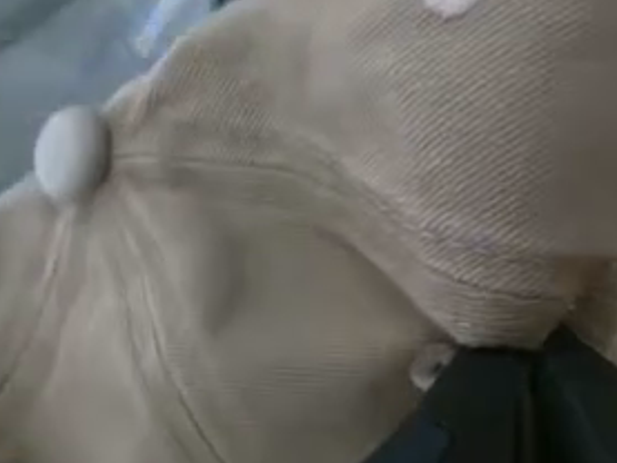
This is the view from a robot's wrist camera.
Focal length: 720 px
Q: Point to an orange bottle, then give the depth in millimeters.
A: I can't tell, because I don't see any orange bottle.
Q: What distance separates the tan hat at (321, 250) from the camera (millimeters)? Use a full sentence.
A: From the viewpoint of this photo, the tan hat at (321, 250) is 109 mm away.
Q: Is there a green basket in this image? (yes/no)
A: no
